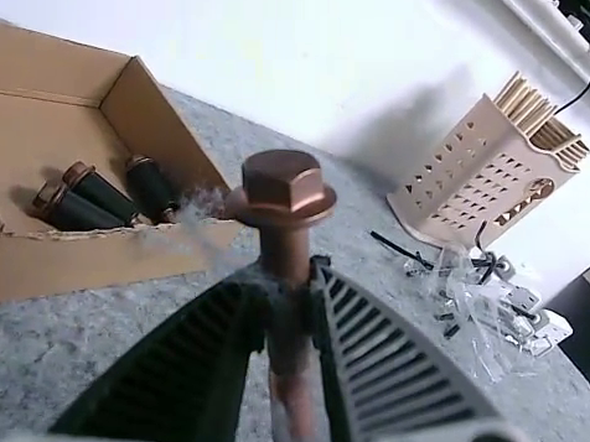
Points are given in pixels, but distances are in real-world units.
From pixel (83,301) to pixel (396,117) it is 45 cm.
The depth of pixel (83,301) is 27 cm.
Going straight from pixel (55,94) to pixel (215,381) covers 32 cm.
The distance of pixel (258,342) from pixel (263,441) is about 18 cm.
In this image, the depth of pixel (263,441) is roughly 28 cm.
